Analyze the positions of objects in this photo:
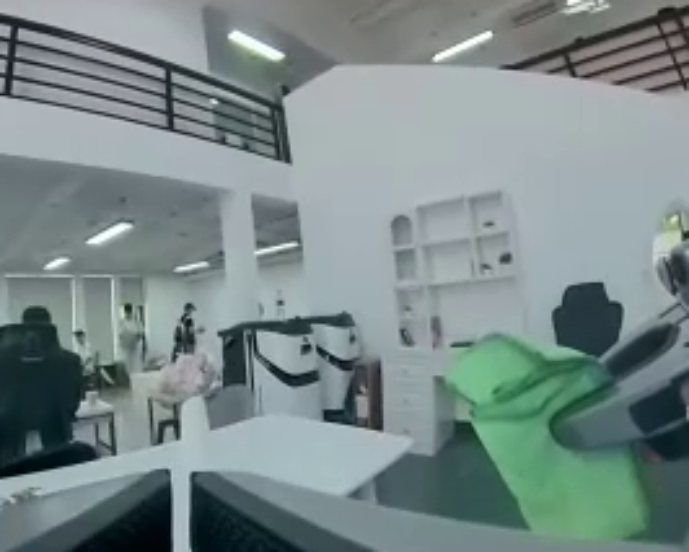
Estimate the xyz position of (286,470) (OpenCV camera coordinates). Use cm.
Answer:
(-11.5, 47.4, 90.7)

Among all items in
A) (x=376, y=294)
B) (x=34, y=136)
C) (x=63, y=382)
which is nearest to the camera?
(x=63, y=382)

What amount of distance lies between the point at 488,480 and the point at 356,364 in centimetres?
142.0

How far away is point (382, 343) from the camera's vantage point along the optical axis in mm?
3556

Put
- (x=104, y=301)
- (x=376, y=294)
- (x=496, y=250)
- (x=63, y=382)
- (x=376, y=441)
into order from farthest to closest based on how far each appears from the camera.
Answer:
(x=104, y=301)
(x=376, y=294)
(x=496, y=250)
(x=63, y=382)
(x=376, y=441)

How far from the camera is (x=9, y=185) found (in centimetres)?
246.9

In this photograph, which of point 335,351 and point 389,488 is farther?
point 335,351

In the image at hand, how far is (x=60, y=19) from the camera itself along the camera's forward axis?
2.368 m

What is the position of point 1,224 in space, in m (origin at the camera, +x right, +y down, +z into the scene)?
(-3.645, -0.629, 3.118)

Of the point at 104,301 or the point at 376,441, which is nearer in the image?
the point at 376,441

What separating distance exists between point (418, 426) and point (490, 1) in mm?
6886

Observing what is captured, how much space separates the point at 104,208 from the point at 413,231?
3.092 meters

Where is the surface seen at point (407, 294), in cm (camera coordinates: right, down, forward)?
(51.7, 14.5, 339.0)

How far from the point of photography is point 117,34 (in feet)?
9.355

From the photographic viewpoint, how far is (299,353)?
2.831 metres

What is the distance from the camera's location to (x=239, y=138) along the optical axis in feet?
13.274

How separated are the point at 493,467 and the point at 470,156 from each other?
2.233m

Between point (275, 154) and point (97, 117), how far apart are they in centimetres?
222.7

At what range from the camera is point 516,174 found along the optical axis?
310.2 centimetres

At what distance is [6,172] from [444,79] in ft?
12.321

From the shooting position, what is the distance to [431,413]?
282.4 cm

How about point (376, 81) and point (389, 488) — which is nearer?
point (389, 488)

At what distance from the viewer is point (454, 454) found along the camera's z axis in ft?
9.160
